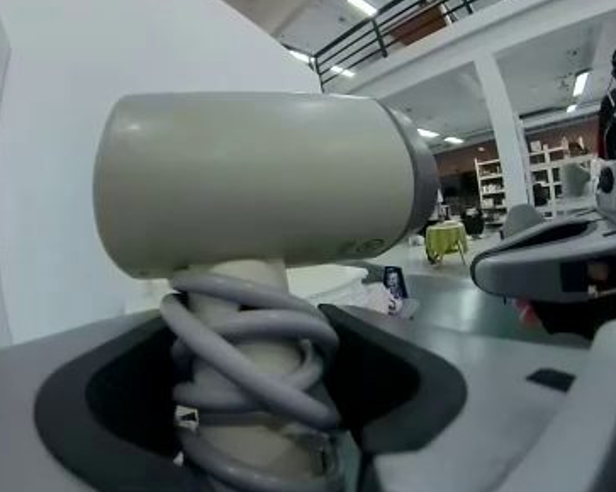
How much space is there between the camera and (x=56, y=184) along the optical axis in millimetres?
673

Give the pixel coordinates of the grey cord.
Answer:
(252, 380)

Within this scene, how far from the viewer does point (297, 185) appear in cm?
8.4

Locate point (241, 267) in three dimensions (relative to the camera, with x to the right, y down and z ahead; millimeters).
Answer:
(-23, 8, 89)

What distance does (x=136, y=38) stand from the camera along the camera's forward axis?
30.16 inches

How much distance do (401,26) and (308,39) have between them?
2.882 metres

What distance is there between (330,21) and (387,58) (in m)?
2.670

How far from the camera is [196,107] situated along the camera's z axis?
0.078 meters

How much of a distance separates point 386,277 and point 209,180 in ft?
5.462

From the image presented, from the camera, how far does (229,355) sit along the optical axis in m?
0.076

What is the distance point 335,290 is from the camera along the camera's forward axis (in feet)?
3.505

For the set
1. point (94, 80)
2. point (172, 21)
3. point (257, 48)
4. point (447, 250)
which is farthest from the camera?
point (447, 250)

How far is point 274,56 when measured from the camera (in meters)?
1.353

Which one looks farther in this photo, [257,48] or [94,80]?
[257,48]

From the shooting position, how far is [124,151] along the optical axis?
0.066 metres

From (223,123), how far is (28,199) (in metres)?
1.139

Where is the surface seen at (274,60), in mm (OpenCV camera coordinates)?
(-177, -1181, 1353)

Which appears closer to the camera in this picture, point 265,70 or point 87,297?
point 87,297
